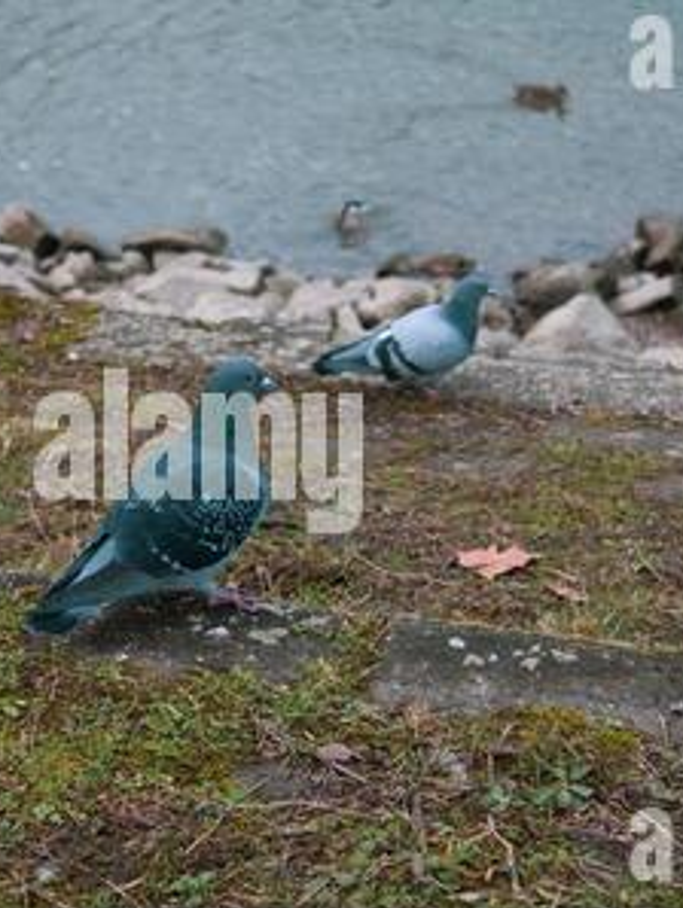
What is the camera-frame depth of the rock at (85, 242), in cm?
938.3
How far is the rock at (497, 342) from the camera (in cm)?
769.5
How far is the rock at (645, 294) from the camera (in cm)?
868.0
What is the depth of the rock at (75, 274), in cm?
900.8
